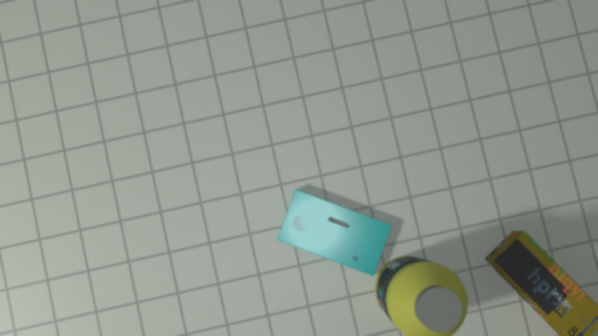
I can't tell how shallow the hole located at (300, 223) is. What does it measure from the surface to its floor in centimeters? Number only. 0.6
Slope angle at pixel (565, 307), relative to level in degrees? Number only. 0
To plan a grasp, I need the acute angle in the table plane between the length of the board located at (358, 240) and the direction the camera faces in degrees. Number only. 67
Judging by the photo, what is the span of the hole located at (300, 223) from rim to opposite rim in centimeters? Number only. 1.3
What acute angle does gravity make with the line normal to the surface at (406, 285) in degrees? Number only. 58
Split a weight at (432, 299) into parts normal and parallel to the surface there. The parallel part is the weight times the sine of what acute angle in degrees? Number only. 0
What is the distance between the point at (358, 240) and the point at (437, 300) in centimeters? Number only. 13.0
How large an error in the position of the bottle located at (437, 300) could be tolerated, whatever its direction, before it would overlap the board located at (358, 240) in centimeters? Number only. 0.4
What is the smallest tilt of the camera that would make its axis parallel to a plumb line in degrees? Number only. 5
